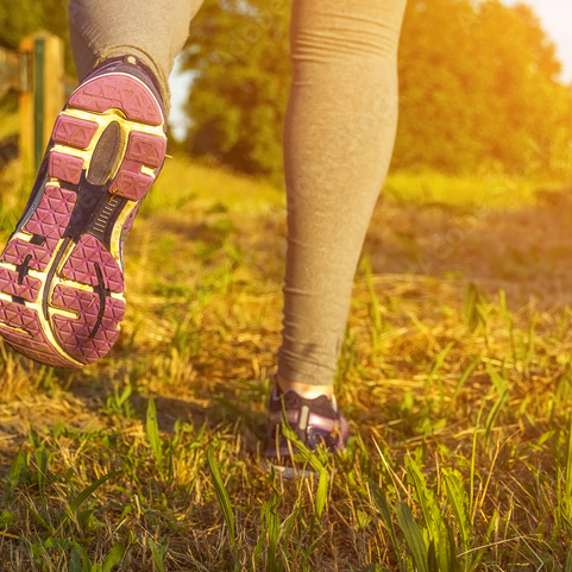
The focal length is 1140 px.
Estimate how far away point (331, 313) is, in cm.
111.6
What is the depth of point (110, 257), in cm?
93.5
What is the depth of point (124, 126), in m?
0.933
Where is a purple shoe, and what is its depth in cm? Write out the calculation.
Position in the image: (81, 220)
Opposite edges: (38, 360), (131, 63)
Apparent span = sqrt((131 - 38)**2 + (360 - 63)**2) = 311 px
True span ~ 25.5 cm
Depth = focal length * true span / apparent span = 1140 * 25.5 / 311 = 93.5 cm
